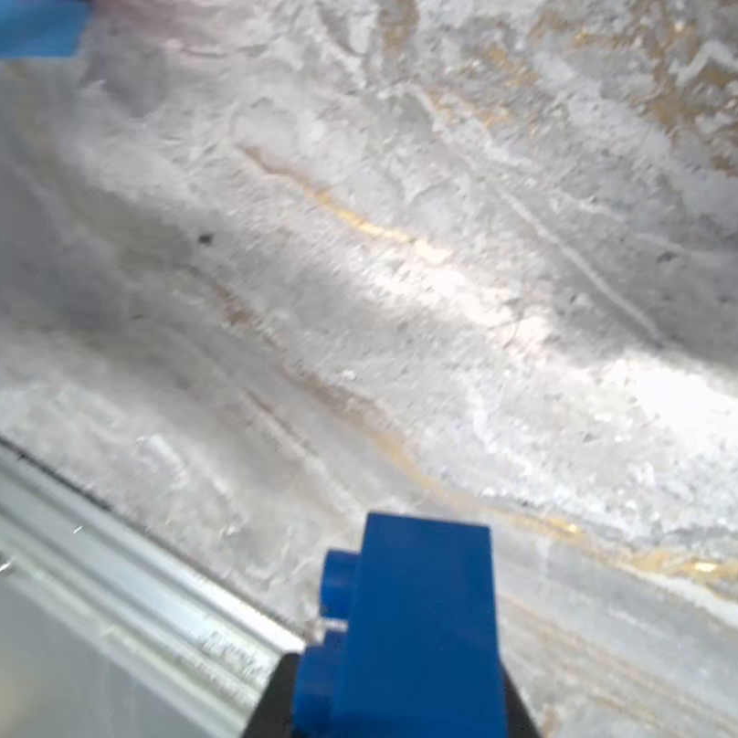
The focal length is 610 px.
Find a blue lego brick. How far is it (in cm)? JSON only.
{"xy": [399, 687], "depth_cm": 7.2}
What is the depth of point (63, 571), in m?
0.302
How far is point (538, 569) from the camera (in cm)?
16.9
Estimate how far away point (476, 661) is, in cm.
7.5
